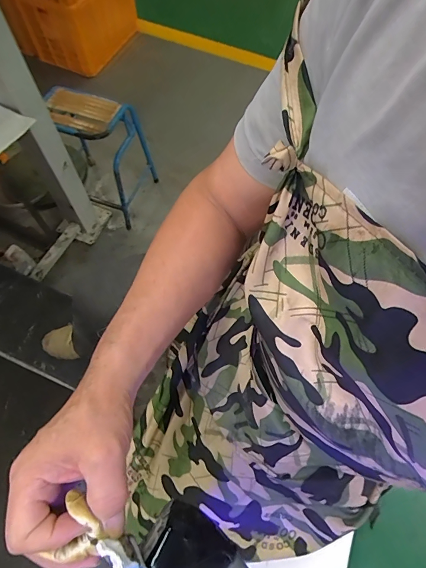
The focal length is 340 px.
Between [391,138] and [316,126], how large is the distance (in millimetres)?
56

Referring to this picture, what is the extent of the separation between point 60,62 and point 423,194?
2323 millimetres

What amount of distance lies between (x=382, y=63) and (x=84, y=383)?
0.961 ft

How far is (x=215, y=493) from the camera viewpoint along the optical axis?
451 mm

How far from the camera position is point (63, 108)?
1292 mm

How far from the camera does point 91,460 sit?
0.24 meters

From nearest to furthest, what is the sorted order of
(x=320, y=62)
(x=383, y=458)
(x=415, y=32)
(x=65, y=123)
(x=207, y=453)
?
(x=415, y=32) → (x=320, y=62) → (x=383, y=458) → (x=207, y=453) → (x=65, y=123)

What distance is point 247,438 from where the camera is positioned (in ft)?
1.45

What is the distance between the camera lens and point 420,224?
17.5 centimetres

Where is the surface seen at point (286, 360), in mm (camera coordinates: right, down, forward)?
(61, 63, 287)

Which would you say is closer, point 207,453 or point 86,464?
point 86,464

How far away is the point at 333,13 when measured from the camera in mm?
202

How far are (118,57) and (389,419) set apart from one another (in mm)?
2393

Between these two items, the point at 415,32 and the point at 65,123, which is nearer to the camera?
the point at 415,32

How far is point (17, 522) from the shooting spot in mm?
221

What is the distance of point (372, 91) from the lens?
188 mm

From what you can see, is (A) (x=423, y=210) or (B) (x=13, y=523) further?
(B) (x=13, y=523)

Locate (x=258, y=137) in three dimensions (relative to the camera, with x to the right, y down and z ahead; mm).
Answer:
(38, -122, 288)

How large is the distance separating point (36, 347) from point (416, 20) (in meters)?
1.19

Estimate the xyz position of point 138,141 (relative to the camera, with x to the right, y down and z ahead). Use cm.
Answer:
(-30.4, -58.5, 141.1)

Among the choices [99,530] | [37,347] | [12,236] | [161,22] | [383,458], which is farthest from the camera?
[161,22]

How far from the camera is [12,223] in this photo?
1600 millimetres

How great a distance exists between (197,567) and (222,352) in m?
0.25
